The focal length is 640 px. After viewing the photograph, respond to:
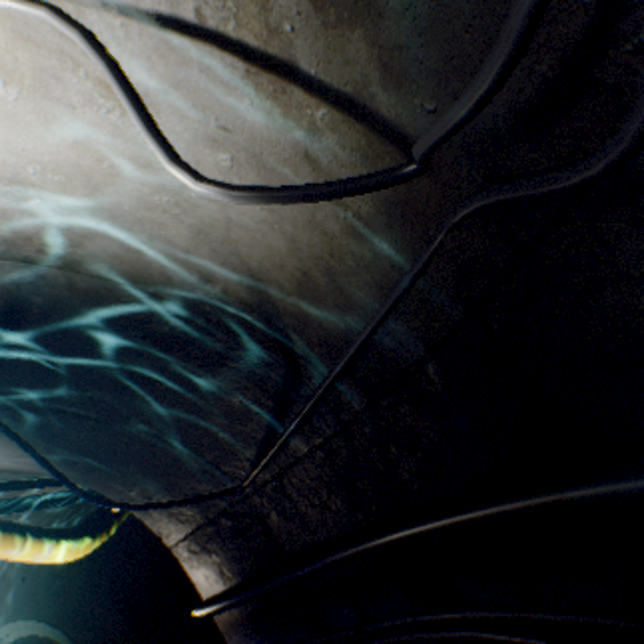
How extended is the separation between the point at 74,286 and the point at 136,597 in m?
12.6

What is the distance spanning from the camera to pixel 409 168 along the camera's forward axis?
158 centimetres

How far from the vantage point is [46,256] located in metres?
3.31

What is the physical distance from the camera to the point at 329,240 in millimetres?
2271

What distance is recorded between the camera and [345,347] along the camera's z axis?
9.23 feet

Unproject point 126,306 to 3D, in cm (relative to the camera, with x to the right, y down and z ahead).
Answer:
(-98, -8, 361)

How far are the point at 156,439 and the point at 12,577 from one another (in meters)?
7.53

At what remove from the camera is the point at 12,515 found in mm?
9718

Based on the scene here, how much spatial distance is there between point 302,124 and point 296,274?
0.87m

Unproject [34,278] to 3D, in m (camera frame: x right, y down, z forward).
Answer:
(-1.37, -0.21, 3.51)

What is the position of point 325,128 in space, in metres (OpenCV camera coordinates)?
(0.03, -0.52, 1.75)

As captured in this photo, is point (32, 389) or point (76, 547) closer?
point (32, 389)

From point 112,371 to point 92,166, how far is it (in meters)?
1.98

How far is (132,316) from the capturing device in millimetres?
3677

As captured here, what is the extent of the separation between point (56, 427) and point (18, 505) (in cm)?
467

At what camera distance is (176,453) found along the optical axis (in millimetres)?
4788

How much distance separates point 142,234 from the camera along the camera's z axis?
2.91 meters

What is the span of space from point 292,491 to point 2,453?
2816 millimetres

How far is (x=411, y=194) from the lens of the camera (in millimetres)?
1724

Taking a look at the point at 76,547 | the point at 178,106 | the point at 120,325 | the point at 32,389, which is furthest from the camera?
the point at 76,547

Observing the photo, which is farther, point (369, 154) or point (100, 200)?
point (100, 200)

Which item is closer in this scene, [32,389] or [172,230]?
[172,230]

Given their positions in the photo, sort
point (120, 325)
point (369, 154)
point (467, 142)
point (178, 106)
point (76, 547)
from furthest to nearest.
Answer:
1. point (76, 547)
2. point (120, 325)
3. point (178, 106)
4. point (369, 154)
5. point (467, 142)
